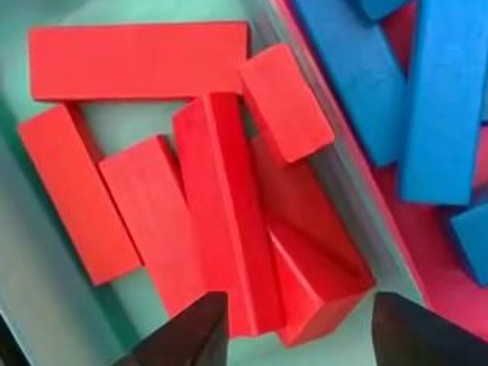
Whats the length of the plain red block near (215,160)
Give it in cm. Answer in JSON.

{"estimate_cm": 8.5}

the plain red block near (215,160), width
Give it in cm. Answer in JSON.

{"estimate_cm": 2.5}

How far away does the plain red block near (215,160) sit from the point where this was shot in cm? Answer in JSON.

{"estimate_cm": 17.9}

